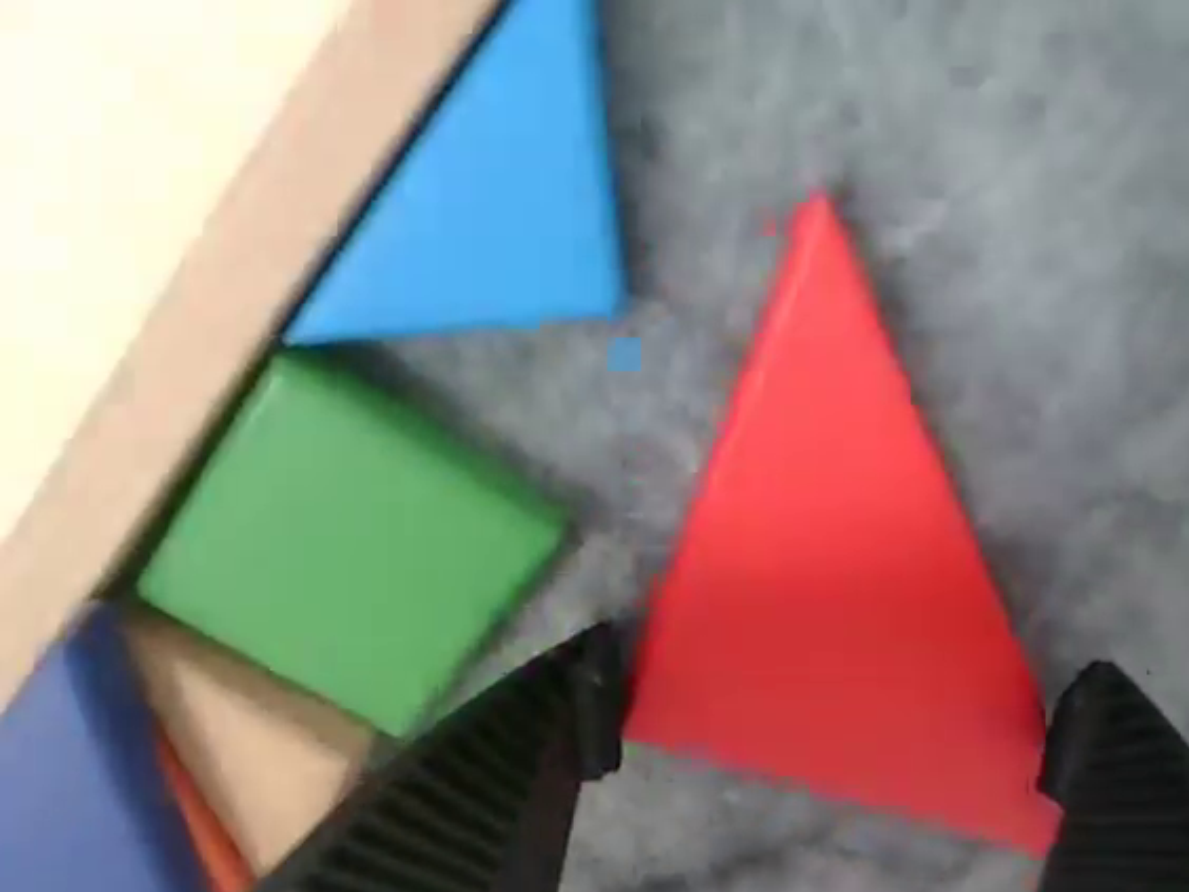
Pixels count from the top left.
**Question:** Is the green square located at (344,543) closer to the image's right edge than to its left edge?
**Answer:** no

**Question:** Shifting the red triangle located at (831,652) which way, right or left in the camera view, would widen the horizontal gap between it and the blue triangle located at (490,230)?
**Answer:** right

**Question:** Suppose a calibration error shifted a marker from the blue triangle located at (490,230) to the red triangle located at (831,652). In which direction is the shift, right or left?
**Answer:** right

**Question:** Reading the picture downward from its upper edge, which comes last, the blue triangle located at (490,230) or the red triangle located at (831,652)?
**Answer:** the red triangle

